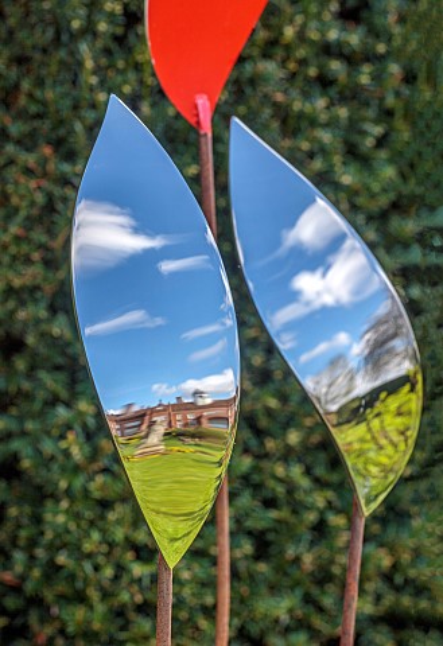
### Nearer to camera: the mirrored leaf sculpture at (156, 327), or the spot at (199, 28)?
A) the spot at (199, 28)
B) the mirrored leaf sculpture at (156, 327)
B

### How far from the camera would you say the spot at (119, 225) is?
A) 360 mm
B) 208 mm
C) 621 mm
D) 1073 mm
D

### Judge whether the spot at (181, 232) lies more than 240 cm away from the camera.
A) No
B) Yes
A

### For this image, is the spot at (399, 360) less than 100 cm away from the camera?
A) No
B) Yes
A

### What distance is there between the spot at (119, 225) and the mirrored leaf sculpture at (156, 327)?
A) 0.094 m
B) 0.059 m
A

